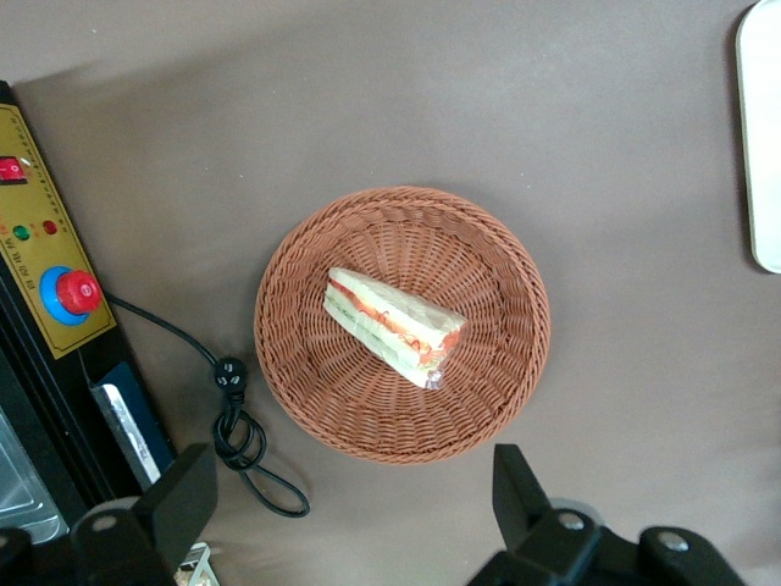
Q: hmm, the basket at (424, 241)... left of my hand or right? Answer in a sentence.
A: To line up with the basket at (424, 241), the gripper must shift right.
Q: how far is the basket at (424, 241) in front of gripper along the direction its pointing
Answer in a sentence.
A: The remaining forward travel before the fingers are even with the basket at (424, 241) is 33 cm.
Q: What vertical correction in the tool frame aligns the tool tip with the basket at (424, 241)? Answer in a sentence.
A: The gripper's vertical error to the basket at (424, 241), expressed in its own frame, is 6 cm up.
